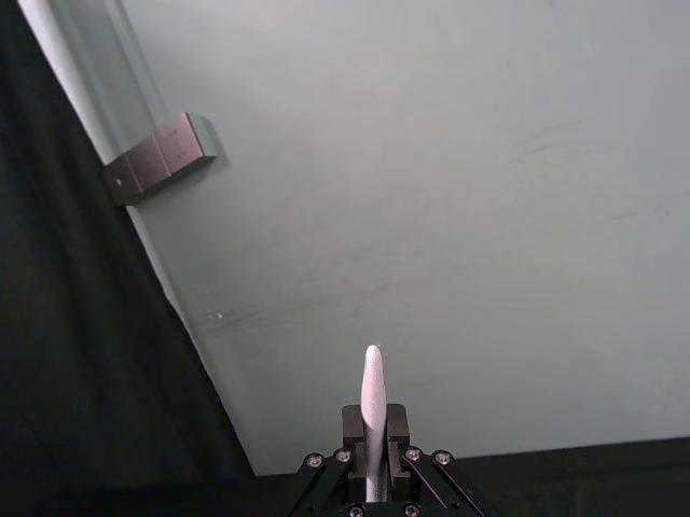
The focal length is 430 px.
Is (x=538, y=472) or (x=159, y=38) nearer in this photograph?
(x=538, y=472)

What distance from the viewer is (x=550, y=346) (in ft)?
2.217

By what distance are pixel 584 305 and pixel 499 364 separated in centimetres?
16.6

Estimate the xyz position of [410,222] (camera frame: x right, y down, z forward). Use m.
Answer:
(0.111, -0.062, 0.714)

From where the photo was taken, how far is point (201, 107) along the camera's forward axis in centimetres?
80.9

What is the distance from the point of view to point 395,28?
0.647 metres

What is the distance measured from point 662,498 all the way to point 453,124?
1.698 ft

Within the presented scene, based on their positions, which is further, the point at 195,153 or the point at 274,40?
the point at 195,153

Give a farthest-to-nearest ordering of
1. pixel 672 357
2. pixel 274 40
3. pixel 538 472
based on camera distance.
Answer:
pixel 274 40 > pixel 672 357 > pixel 538 472

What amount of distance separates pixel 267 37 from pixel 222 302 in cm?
52.4

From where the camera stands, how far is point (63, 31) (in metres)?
0.868

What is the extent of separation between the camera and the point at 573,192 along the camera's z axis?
613 mm

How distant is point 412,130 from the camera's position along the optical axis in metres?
0.676

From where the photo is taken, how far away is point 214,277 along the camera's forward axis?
0.900 meters

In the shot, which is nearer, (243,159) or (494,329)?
(494,329)

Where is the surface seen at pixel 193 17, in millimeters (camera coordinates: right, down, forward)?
(-274, -440, 764)

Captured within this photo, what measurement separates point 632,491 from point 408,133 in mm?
535

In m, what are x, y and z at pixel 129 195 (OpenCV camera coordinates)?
(-0.448, -0.134, 0.884)

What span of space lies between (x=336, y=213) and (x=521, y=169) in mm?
310

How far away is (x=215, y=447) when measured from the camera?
3.044ft

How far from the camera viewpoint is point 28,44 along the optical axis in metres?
0.853

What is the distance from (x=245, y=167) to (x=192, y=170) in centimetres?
12.5

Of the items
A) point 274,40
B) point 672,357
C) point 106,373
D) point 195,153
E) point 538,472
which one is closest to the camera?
point 538,472
